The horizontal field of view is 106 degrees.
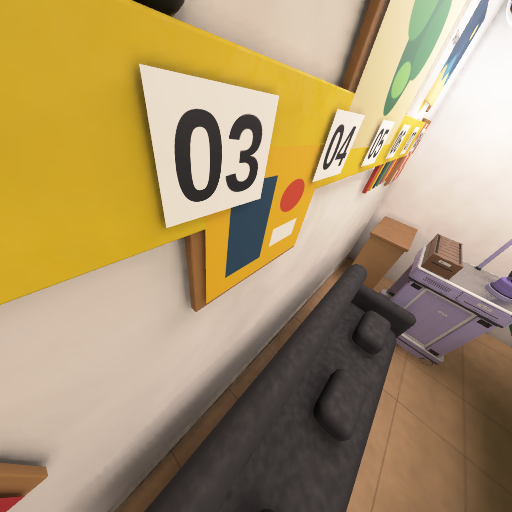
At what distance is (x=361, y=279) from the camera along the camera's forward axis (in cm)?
166.8

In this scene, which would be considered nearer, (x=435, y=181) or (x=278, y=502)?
(x=278, y=502)

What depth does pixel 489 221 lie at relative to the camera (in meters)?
2.087

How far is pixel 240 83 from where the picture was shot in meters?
0.269

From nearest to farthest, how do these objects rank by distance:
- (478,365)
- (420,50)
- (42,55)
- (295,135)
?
(42,55) → (295,135) → (420,50) → (478,365)

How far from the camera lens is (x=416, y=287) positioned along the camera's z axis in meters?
1.755

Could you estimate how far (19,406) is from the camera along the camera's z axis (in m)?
0.331

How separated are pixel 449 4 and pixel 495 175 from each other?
217.1cm

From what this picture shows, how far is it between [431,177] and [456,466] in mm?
2691

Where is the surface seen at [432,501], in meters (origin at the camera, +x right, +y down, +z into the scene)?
(1.181, 1.642, 1.281)

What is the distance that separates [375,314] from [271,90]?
1.901 meters

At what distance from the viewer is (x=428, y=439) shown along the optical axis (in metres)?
1.534

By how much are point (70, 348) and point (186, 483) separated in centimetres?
70.5

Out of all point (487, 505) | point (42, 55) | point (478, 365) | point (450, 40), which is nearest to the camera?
point (42, 55)

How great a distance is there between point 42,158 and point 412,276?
2.271 metres

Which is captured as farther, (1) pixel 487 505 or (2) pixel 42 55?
(1) pixel 487 505

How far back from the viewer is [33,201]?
0.598ft

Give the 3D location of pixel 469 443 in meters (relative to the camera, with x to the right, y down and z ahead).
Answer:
(1.737, 1.525, 1.557)

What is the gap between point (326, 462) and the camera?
3.503ft

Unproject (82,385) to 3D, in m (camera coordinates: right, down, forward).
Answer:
(-0.374, 0.279, 0.412)

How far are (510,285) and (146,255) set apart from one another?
7.929 feet

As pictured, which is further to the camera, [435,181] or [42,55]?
[435,181]

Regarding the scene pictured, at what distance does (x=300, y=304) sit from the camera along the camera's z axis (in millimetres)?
2238
